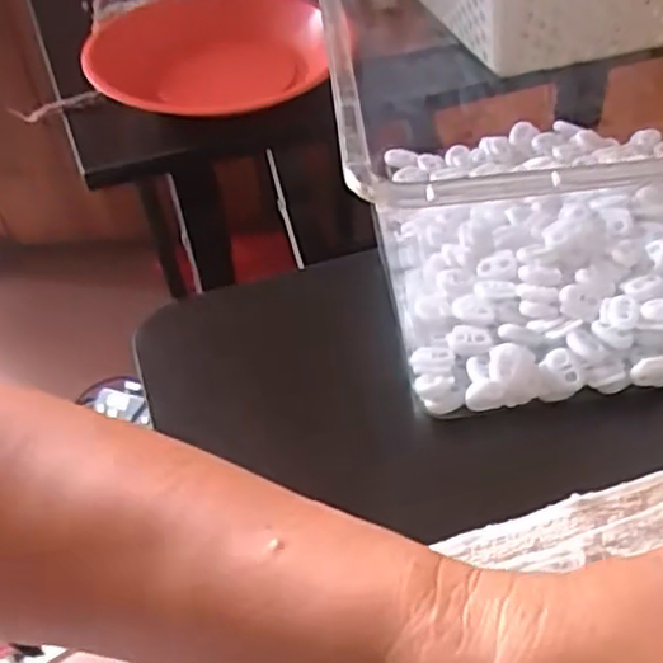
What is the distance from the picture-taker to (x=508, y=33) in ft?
2.010

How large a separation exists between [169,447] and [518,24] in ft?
1.515

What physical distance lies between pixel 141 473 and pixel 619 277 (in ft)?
0.878

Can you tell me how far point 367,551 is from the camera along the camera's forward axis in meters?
0.230

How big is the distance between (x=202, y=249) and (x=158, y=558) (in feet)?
1.375

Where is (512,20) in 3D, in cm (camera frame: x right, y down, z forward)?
(13.5, -23.0, 60.2)

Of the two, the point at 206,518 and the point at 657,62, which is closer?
the point at 206,518

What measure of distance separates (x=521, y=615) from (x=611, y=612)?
0.075 ft

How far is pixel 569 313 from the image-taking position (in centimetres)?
39.5

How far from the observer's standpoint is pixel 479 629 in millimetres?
203

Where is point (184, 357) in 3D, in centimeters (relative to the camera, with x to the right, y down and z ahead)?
(-7.5, 1.4, 43.2)

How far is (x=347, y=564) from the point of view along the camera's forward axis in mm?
228

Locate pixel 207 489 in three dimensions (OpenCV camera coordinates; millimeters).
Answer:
(-40, 52, 269)

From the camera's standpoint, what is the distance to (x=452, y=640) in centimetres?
20.5

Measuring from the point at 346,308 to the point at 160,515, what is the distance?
0.655ft

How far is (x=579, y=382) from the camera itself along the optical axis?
372 millimetres

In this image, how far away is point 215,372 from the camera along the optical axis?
0.436 meters

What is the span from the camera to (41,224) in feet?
5.516

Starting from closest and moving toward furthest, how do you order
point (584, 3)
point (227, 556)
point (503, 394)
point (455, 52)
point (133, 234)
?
point (227, 556)
point (503, 394)
point (584, 3)
point (455, 52)
point (133, 234)

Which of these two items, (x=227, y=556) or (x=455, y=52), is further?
(x=455, y=52)

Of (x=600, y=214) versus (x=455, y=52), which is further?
(x=455, y=52)

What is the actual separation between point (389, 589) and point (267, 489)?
0.212ft

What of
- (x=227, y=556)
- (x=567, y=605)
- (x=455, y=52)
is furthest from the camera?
(x=455, y=52)
